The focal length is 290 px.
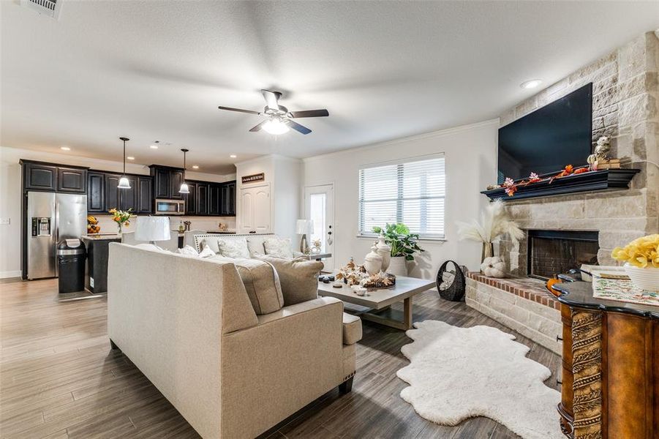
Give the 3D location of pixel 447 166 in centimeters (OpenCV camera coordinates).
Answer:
(194, -87, 472)

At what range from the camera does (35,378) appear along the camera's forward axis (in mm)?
2193

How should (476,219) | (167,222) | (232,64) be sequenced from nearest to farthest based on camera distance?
(232,64) < (167,222) < (476,219)

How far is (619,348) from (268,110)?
3145 mm

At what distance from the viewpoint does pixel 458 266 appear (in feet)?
14.1

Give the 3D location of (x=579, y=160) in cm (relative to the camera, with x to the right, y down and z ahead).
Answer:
(248, -58, 285)

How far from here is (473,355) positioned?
8.23ft

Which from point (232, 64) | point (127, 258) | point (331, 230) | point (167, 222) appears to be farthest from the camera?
point (331, 230)

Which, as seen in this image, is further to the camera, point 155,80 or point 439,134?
point 439,134

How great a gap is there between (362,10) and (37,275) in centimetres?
742

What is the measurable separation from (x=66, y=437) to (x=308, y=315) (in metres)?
1.48

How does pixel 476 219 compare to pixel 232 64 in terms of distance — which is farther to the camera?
pixel 476 219

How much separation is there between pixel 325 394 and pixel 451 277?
3.15m

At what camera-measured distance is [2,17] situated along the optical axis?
203 centimetres

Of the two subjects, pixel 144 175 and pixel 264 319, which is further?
pixel 144 175

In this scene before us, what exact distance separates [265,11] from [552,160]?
321cm

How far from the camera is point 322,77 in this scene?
116 inches

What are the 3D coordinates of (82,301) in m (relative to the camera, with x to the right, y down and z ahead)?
(-3.66, 1.21, 4.27)

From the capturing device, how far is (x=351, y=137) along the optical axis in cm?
511

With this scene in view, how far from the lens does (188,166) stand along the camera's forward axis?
25.8 ft

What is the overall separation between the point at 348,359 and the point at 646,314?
5.04 feet

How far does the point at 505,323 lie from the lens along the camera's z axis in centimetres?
325

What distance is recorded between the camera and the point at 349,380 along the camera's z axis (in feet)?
6.66
